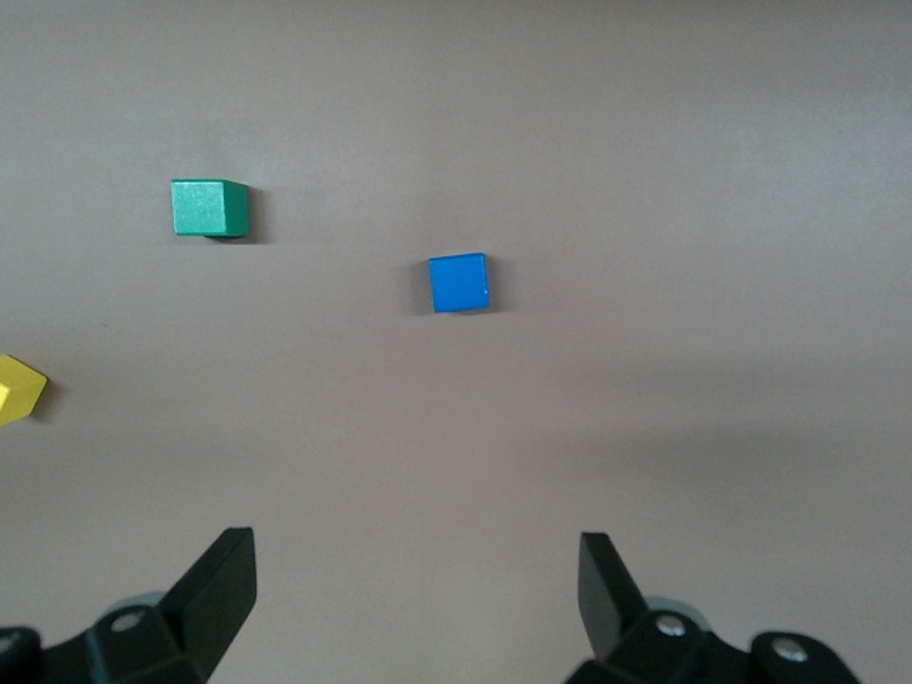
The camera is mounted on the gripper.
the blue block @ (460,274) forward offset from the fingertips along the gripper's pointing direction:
35 cm.
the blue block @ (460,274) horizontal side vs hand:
Right.
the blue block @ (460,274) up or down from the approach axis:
Up.
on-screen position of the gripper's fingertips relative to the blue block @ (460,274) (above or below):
Below.
